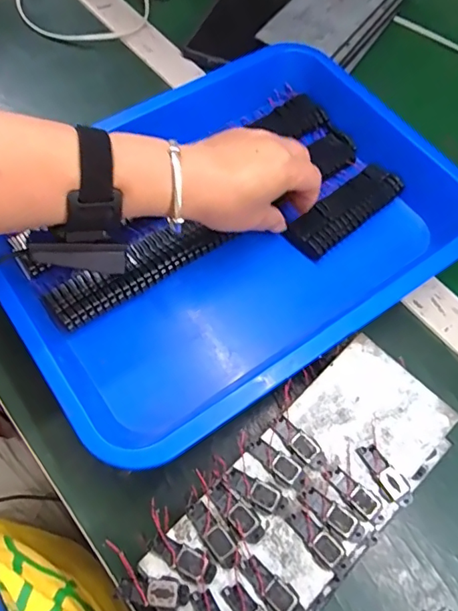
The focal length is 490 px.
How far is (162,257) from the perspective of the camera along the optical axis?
39.1 cm

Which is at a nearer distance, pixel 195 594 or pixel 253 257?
pixel 195 594

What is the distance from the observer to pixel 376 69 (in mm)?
558

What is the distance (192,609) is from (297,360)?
159 millimetres

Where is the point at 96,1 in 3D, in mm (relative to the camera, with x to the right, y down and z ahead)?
(-152, -346, 557)

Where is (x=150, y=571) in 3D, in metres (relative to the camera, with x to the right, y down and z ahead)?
(-0.043, 0.145, 0.265)

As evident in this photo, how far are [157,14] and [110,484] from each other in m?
0.507

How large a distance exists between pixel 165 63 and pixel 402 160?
267 mm

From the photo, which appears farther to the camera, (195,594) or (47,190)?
(47,190)

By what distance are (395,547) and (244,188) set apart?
257mm

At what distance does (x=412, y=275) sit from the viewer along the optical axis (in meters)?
0.372

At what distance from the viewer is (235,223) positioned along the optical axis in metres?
0.354

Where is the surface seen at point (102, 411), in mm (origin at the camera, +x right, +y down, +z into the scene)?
(-88, 73, 334)

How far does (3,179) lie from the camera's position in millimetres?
272

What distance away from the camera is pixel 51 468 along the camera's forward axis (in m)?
0.331

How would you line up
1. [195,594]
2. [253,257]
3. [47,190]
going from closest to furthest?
[195,594] → [47,190] → [253,257]

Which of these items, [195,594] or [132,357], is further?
[132,357]

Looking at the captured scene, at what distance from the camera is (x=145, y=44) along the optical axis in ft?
1.744

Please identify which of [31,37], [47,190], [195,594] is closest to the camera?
[195,594]

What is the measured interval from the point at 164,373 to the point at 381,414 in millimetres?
154

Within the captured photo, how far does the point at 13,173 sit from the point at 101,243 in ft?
0.280

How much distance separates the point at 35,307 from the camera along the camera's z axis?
1.173 feet

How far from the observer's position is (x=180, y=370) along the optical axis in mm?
368
